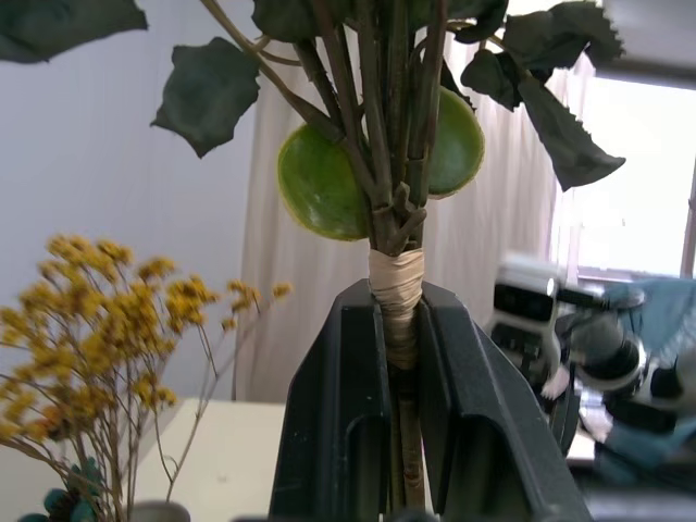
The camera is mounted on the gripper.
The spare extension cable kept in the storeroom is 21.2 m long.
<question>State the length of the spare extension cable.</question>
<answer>The spare extension cable is 21.2 m long.</answer>
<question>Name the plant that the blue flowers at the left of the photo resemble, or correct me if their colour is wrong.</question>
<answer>The flowers at the left are yellow, not blue.</answer>
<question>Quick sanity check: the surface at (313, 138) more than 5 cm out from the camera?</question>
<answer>yep</answer>
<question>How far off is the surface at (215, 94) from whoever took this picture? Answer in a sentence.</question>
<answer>The surface at (215, 94) appears at a camera distance of 9.0 cm.</answer>
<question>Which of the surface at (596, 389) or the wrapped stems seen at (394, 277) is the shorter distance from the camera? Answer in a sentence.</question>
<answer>Depth-wise, of the surface at (596, 389) and the wrapped stems seen at (394, 277), the nearer is the wrapped stems seen at (394, 277).</answer>
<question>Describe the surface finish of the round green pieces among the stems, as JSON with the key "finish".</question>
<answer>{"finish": "glossy"}</answer>
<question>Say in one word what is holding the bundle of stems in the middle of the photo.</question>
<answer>Gripper</answer>
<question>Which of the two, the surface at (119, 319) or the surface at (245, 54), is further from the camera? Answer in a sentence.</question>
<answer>Comparing the surface at (245, 54) and the surface at (119, 319), the more distant object is the surface at (119, 319).</answer>
